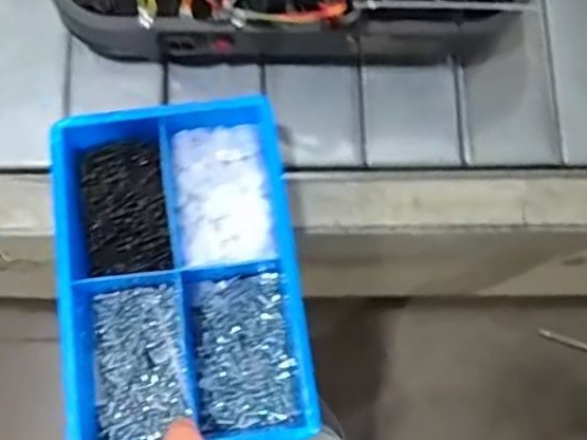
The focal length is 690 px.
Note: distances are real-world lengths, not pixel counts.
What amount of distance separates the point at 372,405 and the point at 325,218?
0.78m

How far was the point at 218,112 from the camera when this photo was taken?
628mm

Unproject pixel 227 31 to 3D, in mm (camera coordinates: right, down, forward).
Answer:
(-62, -178, 648)

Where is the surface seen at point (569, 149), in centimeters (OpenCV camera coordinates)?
(28.0, -7.1, 71.3)

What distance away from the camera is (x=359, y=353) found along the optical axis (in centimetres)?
135.9

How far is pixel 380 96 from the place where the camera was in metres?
0.71

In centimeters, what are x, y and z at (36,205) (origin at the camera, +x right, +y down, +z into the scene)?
(-25.0, -1.4, 66.1)

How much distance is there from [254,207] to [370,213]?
0.402ft

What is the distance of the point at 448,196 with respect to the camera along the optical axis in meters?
0.69

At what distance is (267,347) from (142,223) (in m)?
0.16

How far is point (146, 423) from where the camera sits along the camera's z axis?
1.971ft

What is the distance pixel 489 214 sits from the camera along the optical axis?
0.69 metres

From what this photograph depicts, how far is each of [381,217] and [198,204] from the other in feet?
0.60

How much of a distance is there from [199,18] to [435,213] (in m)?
0.30

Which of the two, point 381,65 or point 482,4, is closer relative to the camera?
point 482,4

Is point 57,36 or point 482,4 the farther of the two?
point 57,36

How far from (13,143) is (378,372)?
2.934 ft

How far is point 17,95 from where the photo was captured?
0.70 m

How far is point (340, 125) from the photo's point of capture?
708 millimetres

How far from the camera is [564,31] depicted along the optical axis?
73.1 cm

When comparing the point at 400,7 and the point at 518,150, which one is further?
the point at 518,150
